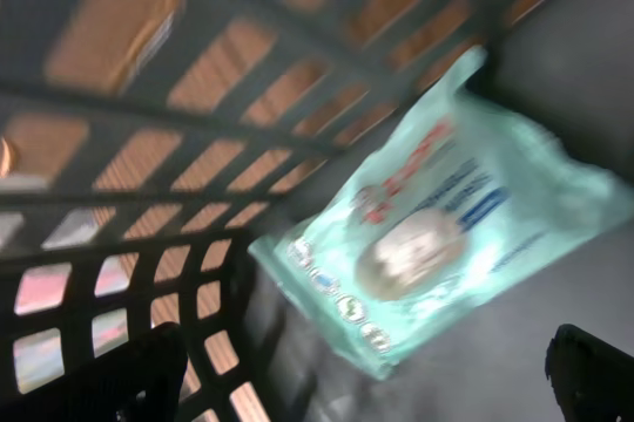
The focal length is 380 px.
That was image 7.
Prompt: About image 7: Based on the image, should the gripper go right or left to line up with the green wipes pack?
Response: Right

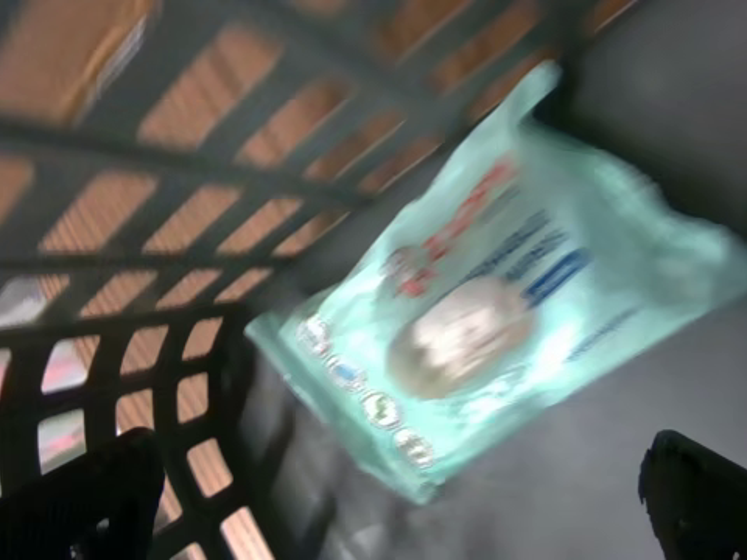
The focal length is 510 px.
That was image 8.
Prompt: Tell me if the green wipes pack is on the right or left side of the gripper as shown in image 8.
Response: Right

